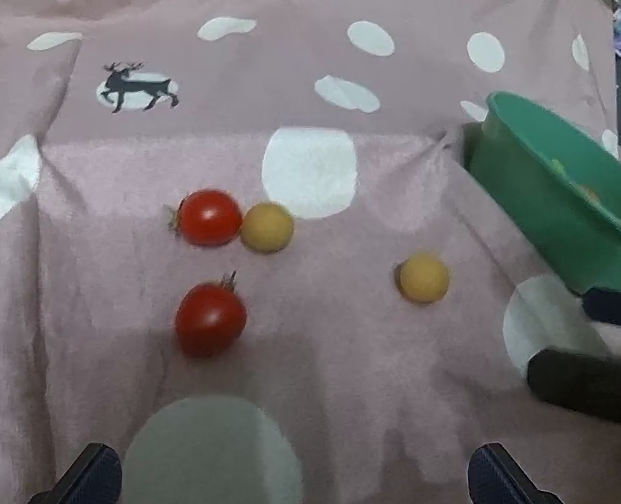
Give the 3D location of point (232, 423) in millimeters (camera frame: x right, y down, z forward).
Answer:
(-30, 64, 149)

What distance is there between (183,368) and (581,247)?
0.825ft

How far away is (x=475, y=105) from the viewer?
0.517 meters

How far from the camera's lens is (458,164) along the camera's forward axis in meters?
0.293

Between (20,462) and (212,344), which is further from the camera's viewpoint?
(212,344)

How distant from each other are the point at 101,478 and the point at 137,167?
6.79 inches

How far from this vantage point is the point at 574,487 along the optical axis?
156mm

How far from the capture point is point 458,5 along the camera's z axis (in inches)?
22.47

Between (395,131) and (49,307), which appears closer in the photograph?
(49,307)

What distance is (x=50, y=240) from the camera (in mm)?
173

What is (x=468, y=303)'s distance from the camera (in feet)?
0.764

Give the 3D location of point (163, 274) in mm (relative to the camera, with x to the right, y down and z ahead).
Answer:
(-69, 9, 192)

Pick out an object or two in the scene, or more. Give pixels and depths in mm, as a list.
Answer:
- pink dotted cloth [232, 61]: 394 mm
- bowl [570, 198]: 231 mm

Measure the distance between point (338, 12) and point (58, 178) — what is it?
475mm

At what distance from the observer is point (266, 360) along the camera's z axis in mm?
174

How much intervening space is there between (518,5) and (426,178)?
545 mm

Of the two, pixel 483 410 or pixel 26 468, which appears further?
pixel 483 410

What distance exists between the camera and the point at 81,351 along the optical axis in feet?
0.485
